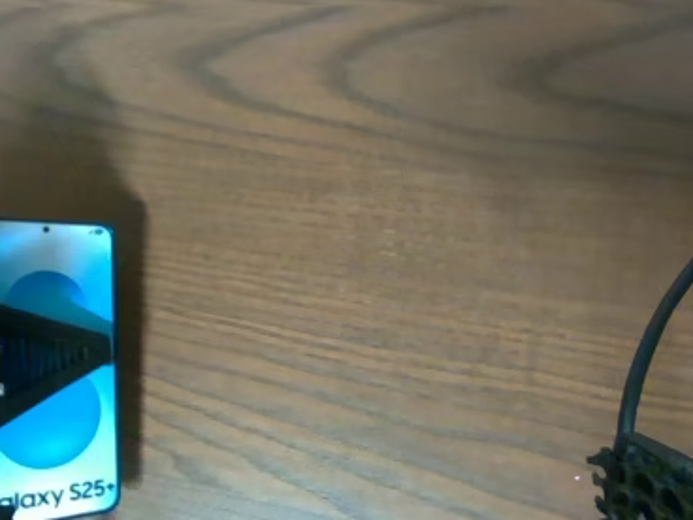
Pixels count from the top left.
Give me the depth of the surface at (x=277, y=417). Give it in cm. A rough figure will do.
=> That's 33 centimetres.
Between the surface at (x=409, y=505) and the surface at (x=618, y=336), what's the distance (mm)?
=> I'd say 132 millimetres.
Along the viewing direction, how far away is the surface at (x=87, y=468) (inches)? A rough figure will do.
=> It's about 12 inches away.
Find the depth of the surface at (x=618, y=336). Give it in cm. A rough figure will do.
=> About 31 centimetres from the camera.
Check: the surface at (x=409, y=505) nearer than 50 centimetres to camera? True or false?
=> True
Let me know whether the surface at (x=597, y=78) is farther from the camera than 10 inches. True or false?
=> True
